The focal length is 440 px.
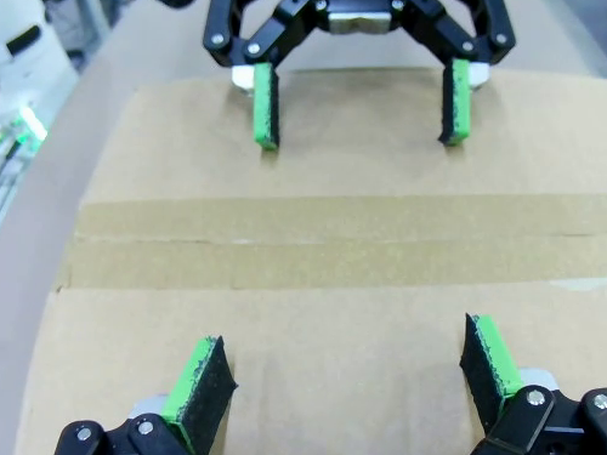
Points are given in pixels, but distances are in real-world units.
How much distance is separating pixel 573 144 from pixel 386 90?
113 millimetres

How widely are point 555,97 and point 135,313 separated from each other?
25.6 centimetres

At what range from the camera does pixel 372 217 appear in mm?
199

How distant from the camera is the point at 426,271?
0.18 meters

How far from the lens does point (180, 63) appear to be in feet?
1.52

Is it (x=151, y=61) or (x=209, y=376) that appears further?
(x=151, y=61)

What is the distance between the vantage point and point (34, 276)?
0.32 m

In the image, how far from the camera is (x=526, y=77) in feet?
0.79

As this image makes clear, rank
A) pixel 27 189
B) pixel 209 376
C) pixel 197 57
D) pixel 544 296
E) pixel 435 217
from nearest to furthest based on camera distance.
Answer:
pixel 209 376, pixel 544 296, pixel 435 217, pixel 27 189, pixel 197 57

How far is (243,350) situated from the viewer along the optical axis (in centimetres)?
16.8

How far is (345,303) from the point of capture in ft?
0.57

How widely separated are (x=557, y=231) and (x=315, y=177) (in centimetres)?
11.9

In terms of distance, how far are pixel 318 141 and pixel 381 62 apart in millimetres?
236

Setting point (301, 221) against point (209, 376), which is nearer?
point (209, 376)

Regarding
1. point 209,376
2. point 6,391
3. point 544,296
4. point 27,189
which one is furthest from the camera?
point 27,189

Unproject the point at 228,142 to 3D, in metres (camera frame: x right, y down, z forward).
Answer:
(-0.042, -0.048, 0.244)

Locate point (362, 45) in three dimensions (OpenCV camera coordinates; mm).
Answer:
(62, -196, 445)

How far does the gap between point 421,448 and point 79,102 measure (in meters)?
0.49

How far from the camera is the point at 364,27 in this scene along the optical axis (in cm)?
21.3

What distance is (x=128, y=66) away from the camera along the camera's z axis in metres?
0.48

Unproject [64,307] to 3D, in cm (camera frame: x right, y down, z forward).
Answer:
(-11.9, 3.9, 19.5)

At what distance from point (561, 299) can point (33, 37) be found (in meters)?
0.66

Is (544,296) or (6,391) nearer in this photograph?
(544,296)
